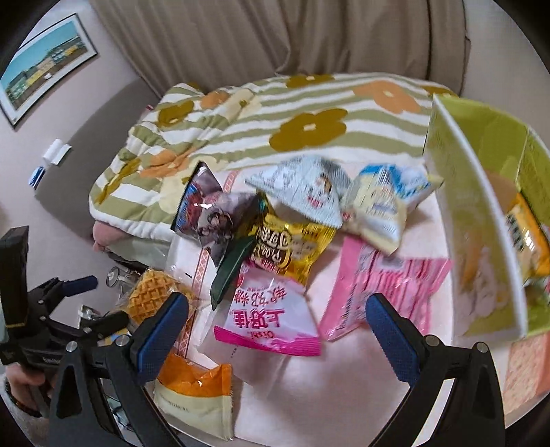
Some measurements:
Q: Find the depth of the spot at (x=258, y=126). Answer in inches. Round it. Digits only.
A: 30
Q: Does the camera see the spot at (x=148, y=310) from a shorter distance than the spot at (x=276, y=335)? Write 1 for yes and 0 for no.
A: 0
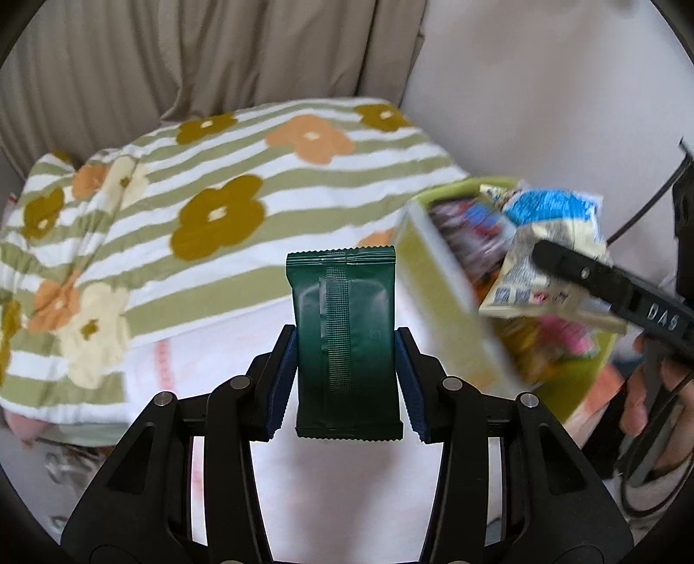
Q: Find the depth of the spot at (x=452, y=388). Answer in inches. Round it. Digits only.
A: 3
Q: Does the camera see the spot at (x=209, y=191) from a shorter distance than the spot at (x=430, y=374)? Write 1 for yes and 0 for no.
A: 0
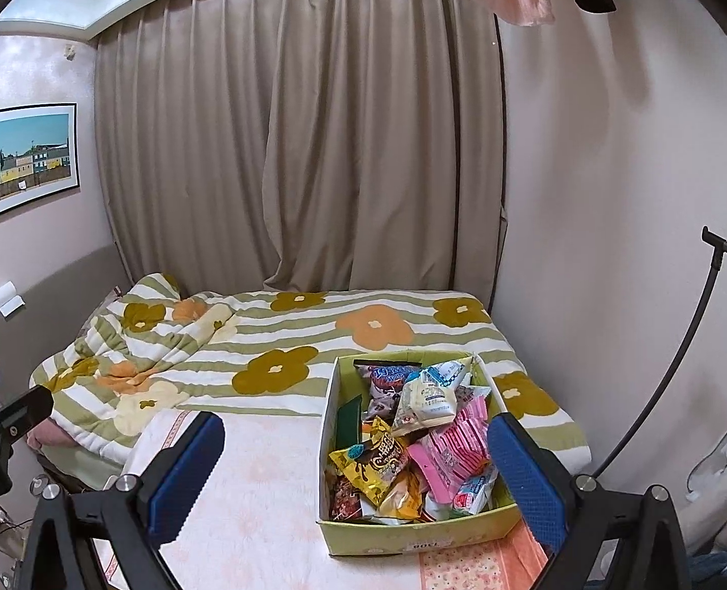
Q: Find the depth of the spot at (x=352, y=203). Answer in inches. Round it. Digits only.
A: 58
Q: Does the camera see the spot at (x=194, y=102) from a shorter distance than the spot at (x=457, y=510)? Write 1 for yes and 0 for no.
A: 0
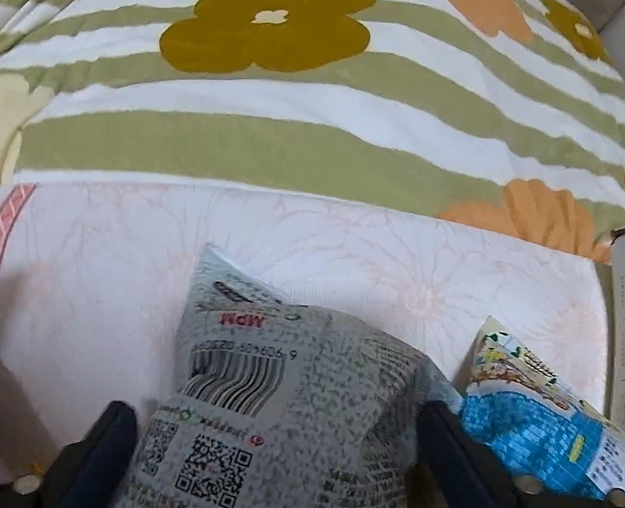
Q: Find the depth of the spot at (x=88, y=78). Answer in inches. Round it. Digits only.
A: 14
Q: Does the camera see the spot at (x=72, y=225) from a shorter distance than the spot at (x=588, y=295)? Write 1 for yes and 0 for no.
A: 1
